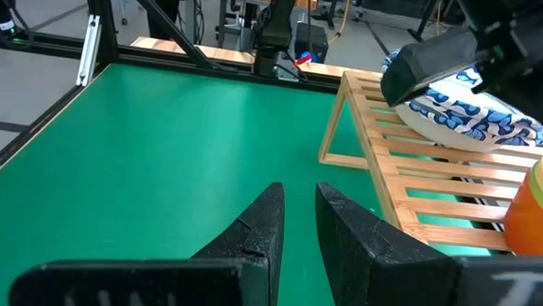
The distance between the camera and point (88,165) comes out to 45 centimeters.
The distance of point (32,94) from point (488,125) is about 78 centimeters.
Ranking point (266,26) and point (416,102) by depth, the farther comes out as point (266,26).
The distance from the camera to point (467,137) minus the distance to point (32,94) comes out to -34 centimeters.
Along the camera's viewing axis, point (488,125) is 25 centimeters out.
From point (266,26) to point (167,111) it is 27 centimeters.
